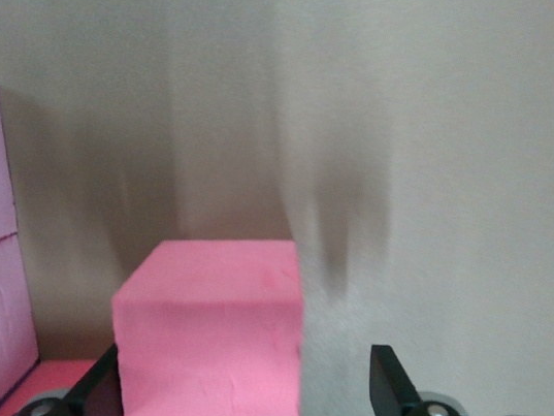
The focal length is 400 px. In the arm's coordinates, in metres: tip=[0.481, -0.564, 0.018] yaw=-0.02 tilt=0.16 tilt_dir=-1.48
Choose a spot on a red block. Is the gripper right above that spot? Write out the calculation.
Red block: at (210, 362)
Spot straight below the gripper: (252, 367)
Offset right in the picture ≈ -0.010 m
Offset up in the picture ≈ 0.027 m
Picture right, in the arm's axes = (cos(yaw), sin(yaw)) = (cos(-0.02), sin(-0.02)) = (1.000, -0.020)
Picture up, in the arm's axes = (-sin(yaw), cos(yaw)) = (0.020, 1.000)
Move = offset right * picture right + offset up * picture up = -0.010 * (1.000, -0.020) + 0.027 * (0.020, 1.000) = (-0.009, 0.027) m
Target = tip + move = (0.481, -0.564) + (-0.009, 0.027) = (0.472, -0.537) m
Length of the move = sqrt((-0.009)^2 + 0.027^2) = 0.028 m
Lined up (within 0.02 m)? 0.028 >= 0.02, so no
